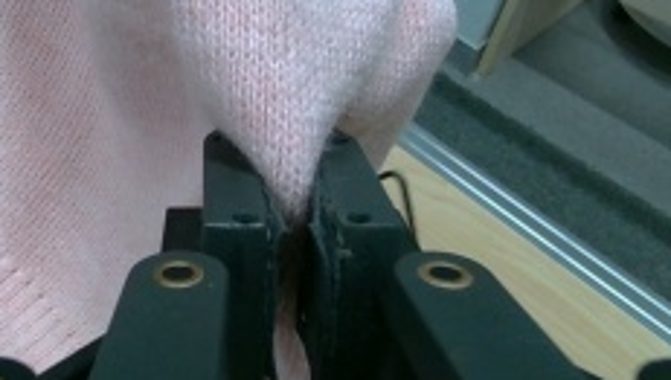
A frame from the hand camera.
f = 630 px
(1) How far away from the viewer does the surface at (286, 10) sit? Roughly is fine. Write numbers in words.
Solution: Nine centimetres.
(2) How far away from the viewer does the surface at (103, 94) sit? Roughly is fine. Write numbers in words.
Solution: Fourteen centimetres.
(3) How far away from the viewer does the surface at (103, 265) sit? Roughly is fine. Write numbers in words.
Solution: Sixteen centimetres.
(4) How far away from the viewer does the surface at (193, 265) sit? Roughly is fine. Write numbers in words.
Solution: Seven centimetres.
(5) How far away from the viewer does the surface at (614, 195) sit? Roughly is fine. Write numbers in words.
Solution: One hundred forty-three centimetres.
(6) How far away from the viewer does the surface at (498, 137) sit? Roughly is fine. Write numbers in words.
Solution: One hundred forty-eight centimetres.
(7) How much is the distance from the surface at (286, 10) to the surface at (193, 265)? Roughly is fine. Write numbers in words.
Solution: Four centimetres.
